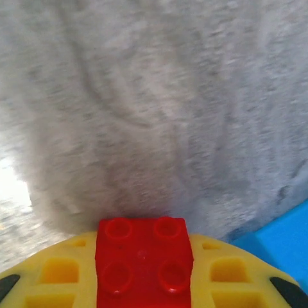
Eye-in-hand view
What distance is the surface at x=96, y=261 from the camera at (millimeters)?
75

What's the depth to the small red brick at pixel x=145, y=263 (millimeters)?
75

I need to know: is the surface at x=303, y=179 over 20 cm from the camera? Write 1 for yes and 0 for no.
0

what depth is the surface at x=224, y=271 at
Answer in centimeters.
6.5

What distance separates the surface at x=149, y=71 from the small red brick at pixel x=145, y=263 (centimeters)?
5.5

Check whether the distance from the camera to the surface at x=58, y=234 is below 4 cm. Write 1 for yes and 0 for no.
0

